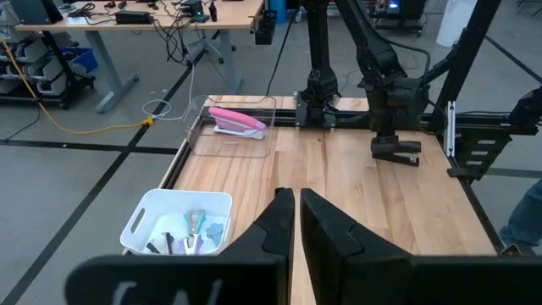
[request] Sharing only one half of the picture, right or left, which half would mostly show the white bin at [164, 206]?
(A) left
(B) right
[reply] A
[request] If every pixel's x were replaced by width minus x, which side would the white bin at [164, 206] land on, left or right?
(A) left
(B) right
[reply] B
